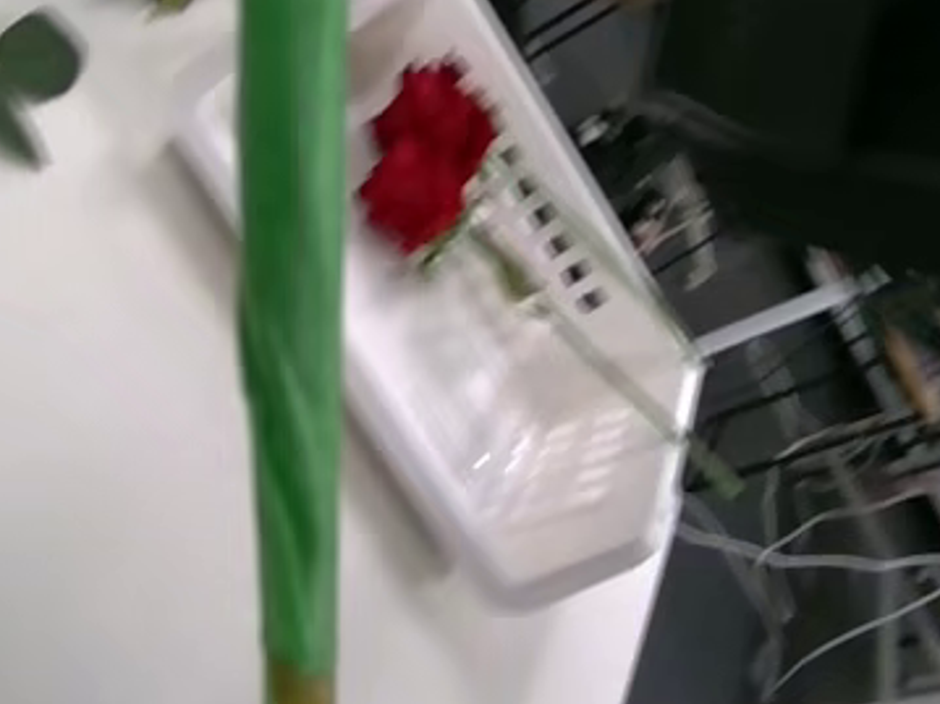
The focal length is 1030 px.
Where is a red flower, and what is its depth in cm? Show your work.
Position in the image: (433, 105)
Endpoints: (399, 95), (489, 144)
Span in pixels = √((489 - 399)² + (144 - 95)²) = 102 px
Actual span ≈ 6.9 cm
Distance = focal length × actual span / span in pixels = 1030 × 6.9 / 102 = 69.7 cm
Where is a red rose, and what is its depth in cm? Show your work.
Position in the image: (412, 197)
Endpoints: (377, 165), (449, 226)
Span in pixels = √((449 - 377)² + (226 - 165)²) = 94 px
Actual span ≈ 6.2 cm
Distance = focal length × actual span / span in pixels = 1030 × 6.2 / 94 = 67.9 cm
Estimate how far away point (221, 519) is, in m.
0.49
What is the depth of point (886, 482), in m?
4.06
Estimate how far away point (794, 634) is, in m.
3.06
